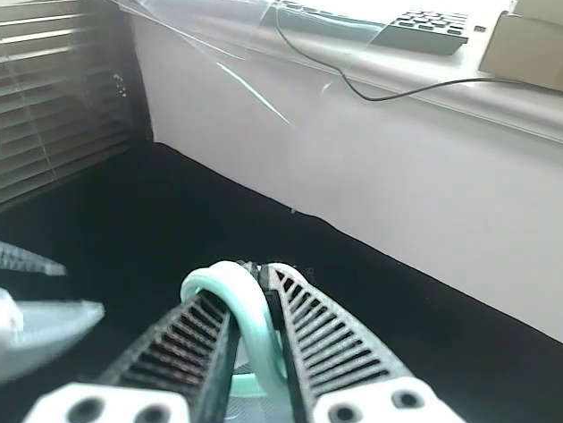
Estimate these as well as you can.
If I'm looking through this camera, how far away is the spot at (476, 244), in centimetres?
about 46.7 cm
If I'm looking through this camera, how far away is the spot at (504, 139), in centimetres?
about 38.4 cm
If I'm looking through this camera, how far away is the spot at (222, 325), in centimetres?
about 10.7 cm
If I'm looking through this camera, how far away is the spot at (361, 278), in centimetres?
about 54.6 cm
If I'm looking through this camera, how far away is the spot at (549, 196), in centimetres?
about 38.7 cm
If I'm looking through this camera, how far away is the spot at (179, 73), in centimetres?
about 65.7 cm
